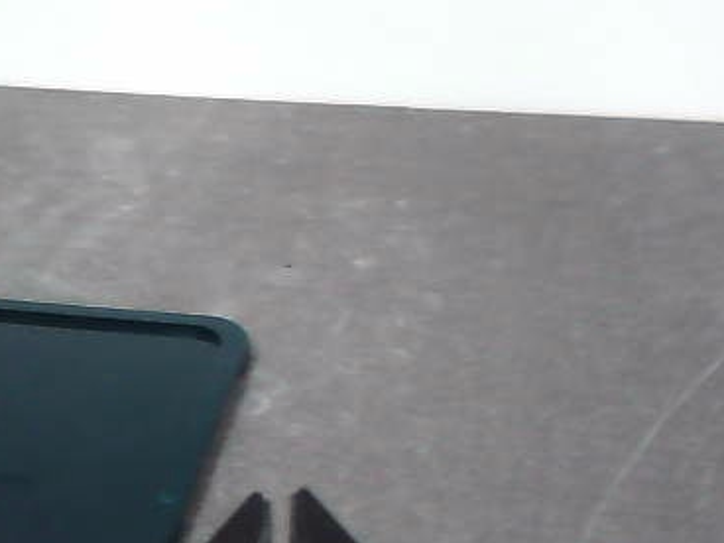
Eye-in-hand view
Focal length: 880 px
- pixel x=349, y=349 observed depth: 40.1 centimetres
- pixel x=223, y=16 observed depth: 68.7 centimetres
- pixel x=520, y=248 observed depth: 49.6 centimetres
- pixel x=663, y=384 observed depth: 38.8 centimetres
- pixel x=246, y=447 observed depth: 33.7 centimetres
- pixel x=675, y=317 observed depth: 43.8 centimetres
